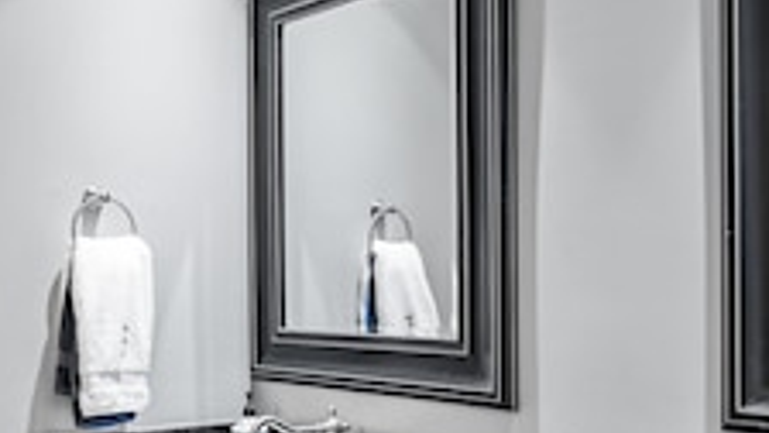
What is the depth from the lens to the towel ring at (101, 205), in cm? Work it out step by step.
Edge pixels: (69, 226), (139, 226)
True span across the view: about 16.1 cm
Span in the image = 139 - 69 = 70 px
Focal length: about 1130 px
Depth = focal length * true span / span in the image = 1130 * 16.1 / 70 = 259.9 cm
